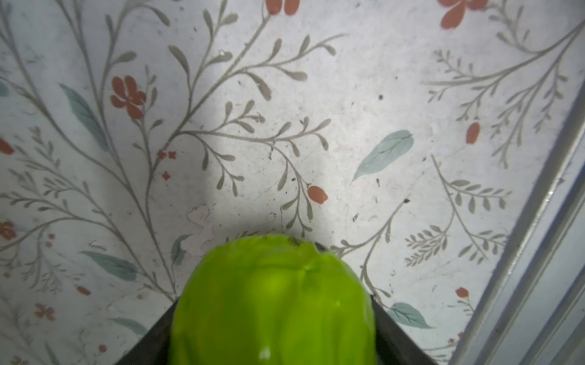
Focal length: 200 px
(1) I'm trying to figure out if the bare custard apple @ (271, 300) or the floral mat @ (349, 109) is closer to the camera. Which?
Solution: The bare custard apple.
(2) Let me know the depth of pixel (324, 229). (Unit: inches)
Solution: 4.2 in.
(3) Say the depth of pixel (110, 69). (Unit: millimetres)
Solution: 84 mm.
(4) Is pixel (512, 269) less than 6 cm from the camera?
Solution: No.
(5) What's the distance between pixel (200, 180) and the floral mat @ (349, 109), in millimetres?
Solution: 75 mm.
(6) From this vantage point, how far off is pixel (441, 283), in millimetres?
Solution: 118 mm.
